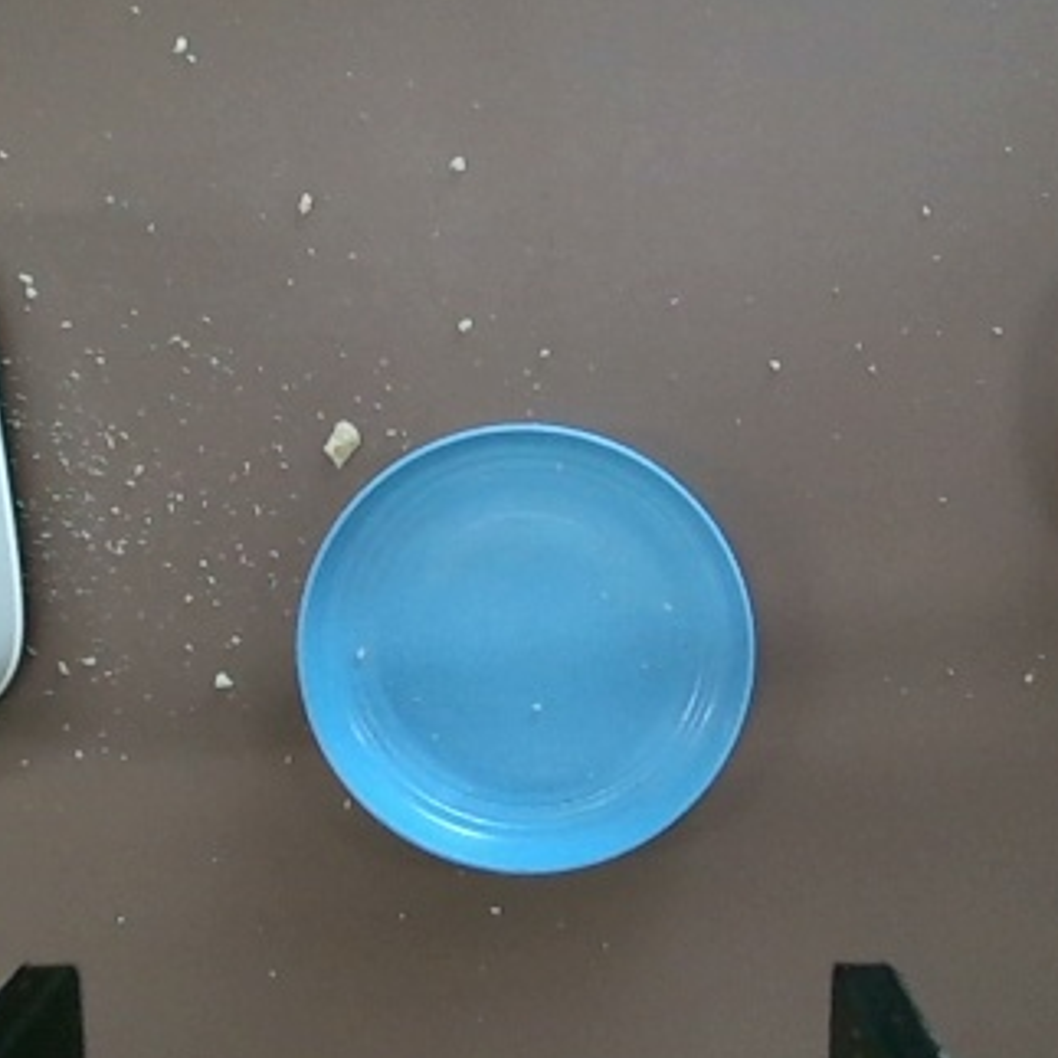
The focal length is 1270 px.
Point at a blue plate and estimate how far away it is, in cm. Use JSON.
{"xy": [525, 630], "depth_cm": 56.5}
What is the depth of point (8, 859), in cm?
58.7
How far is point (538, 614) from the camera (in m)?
0.564
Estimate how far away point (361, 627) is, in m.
0.565
